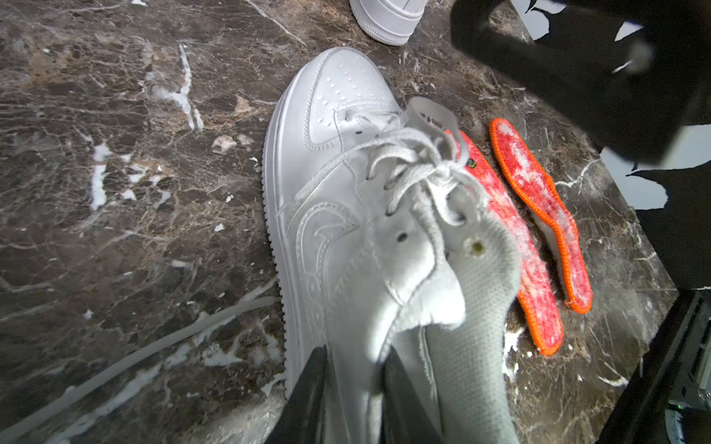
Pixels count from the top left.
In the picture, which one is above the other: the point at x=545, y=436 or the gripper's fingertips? the gripper's fingertips
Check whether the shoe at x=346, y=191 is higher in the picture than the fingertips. yes
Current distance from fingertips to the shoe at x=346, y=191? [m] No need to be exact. 0.07
